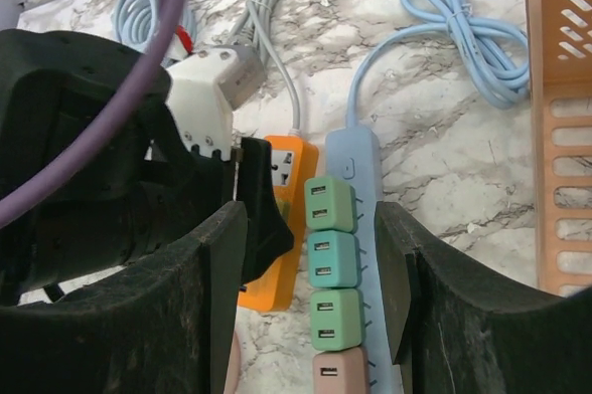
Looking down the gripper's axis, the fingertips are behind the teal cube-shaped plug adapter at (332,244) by 72 mm.
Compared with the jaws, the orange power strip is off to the left.
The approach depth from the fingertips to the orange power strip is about 69 mm.
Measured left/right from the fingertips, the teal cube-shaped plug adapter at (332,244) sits 9 mm to the right.
